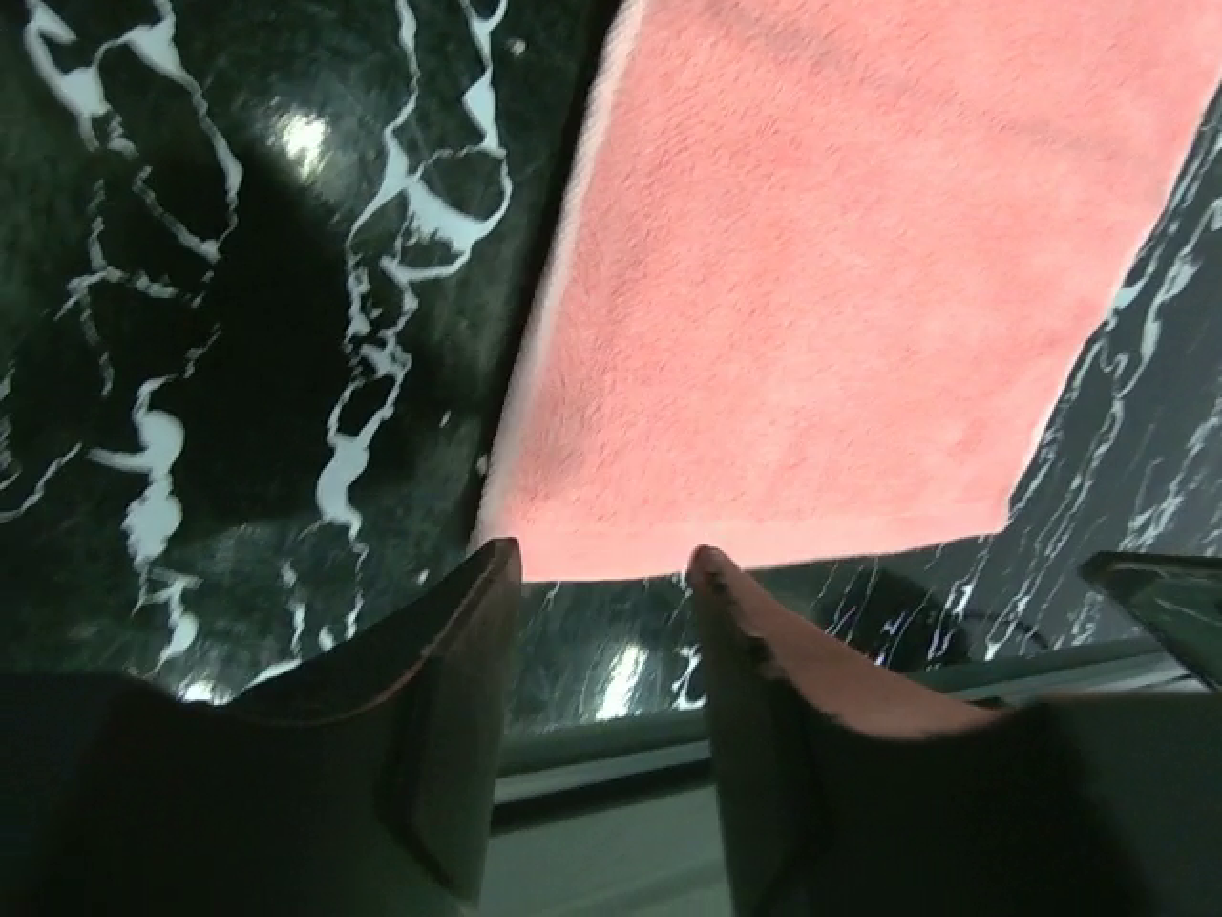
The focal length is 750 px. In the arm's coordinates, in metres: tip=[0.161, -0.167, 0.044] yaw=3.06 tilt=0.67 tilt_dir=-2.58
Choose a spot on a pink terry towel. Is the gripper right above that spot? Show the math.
Pink terry towel: at (854, 224)
Where the gripper would land: (523, 486)
Error right in the image ~ 0.100 m
Error up in the image ~ 0.052 m
Image right, in the arm's axes = (cos(yaw), sin(yaw)) = (cos(3.06), sin(3.06)) = (-0.997, 0.082)
Image up, in the arm's axes = (-sin(yaw), cos(yaw)) = (-0.082, -0.997)
Move = error right * image right + error up * image up = 0.100 * (-0.997, 0.082) + 0.052 * (-0.082, -0.997) = (-0.104, -0.044) m
Target = tip + move = (0.161, -0.167) + (-0.104, -0.044) = (0.057, -0.211) m
Length of the move = sqrt((-0.104)**2 + (-0.044)**2) = 0.113 m
Lined up (within 0.02 m)? 0.113 >= 0.02, so no
